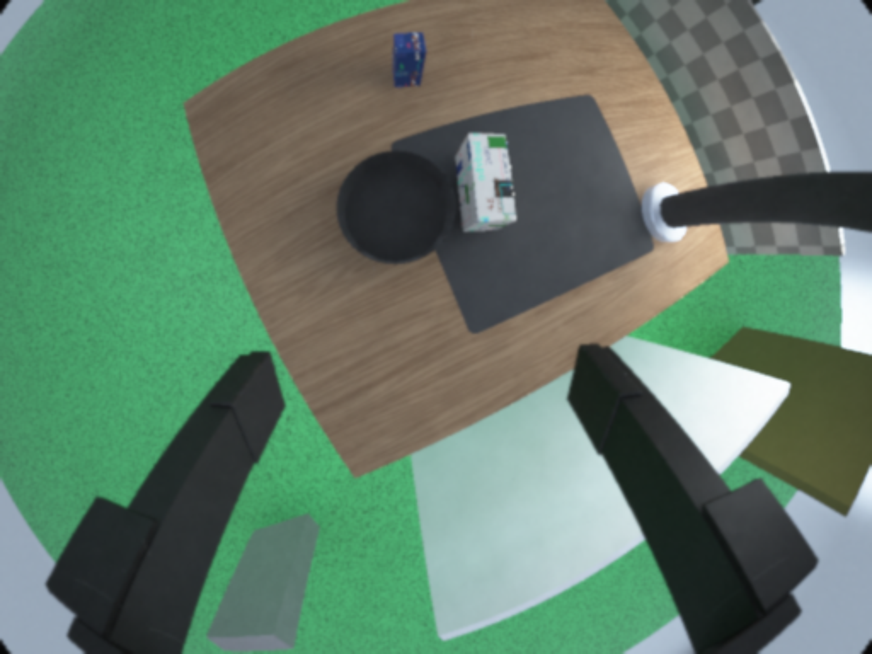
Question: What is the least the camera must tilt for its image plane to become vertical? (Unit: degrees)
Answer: 79 degrees

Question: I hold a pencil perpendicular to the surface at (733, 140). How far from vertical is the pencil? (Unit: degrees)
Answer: 90 degrees

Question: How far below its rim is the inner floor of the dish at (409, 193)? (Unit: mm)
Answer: 33 mm

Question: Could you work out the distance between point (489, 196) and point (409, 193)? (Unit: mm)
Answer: 102 mm

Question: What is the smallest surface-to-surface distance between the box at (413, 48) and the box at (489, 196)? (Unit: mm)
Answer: 111 mm

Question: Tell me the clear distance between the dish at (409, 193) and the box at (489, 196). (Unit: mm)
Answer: 13 mm

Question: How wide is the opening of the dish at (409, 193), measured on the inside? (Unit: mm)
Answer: 124 mm

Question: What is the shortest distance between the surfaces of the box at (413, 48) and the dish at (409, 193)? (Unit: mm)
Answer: 107 mm

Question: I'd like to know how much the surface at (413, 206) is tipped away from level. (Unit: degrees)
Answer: 0 degrees

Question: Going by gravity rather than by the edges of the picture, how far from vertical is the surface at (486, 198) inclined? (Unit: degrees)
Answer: 89 degrees

